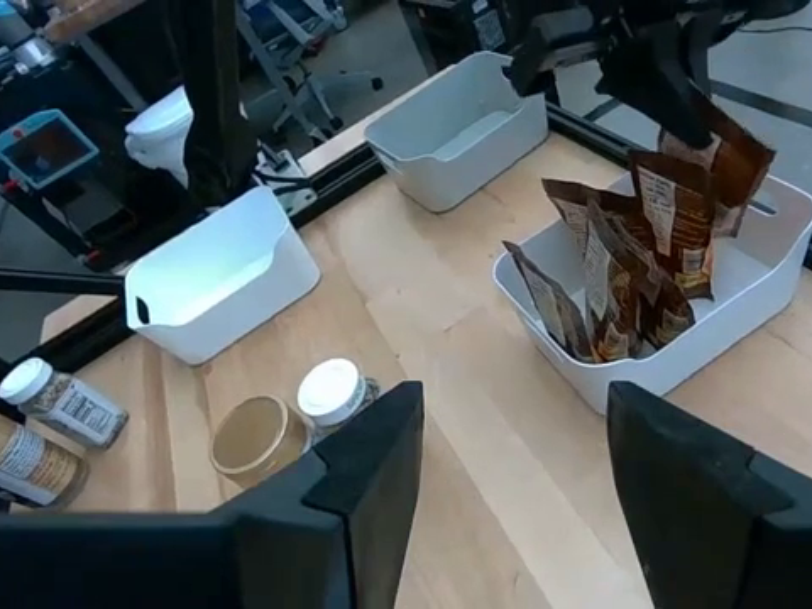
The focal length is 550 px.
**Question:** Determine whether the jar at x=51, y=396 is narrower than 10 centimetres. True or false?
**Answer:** True.

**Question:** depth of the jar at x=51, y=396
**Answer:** 51.6 centimetres.

